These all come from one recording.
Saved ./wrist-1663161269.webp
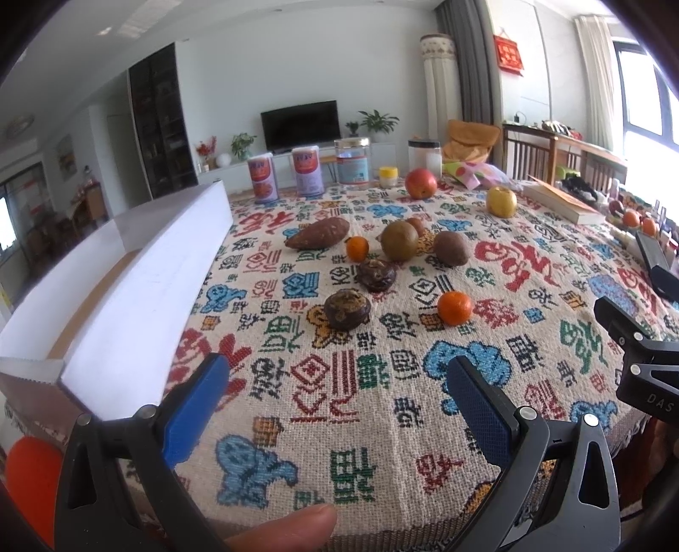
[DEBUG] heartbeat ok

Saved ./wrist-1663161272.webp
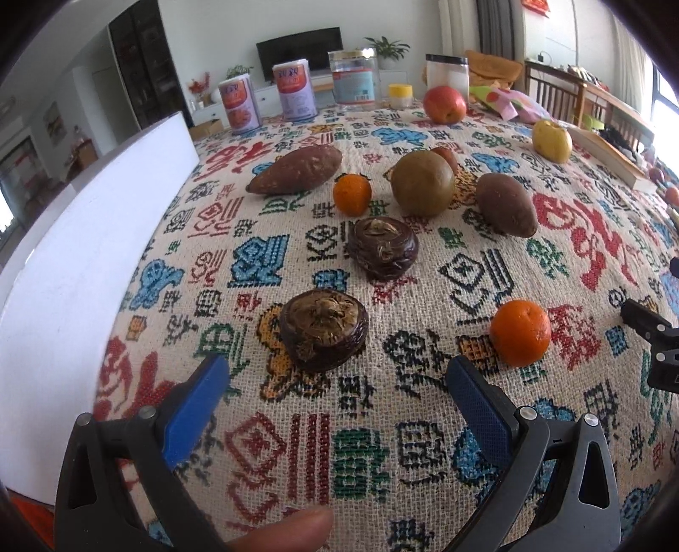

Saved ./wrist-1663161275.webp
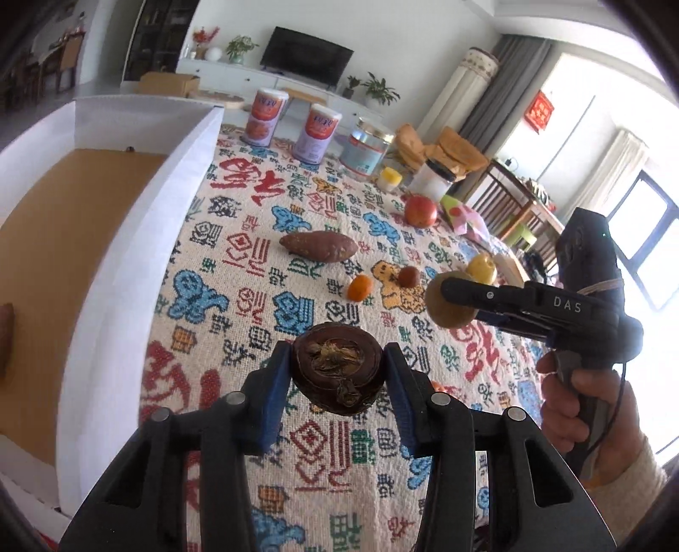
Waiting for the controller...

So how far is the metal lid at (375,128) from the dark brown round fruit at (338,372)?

51.4 cm

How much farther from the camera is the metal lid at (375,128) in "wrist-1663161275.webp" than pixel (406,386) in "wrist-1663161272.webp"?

36.0 cm

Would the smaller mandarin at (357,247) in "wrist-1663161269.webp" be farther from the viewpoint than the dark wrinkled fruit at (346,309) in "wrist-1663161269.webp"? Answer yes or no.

yes

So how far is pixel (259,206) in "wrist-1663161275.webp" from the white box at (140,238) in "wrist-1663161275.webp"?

23.3 cm

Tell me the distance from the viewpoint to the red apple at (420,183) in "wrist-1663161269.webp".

48.5 cm

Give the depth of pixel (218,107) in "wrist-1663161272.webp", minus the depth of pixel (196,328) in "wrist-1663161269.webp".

194.7 cm

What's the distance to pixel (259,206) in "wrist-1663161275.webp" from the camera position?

35.1 cm

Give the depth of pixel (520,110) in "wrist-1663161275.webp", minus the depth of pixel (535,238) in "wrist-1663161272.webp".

146.9 cm

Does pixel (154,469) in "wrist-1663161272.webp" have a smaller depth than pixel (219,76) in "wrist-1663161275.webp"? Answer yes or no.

yes

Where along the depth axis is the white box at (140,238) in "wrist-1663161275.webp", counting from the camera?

13.3 cm

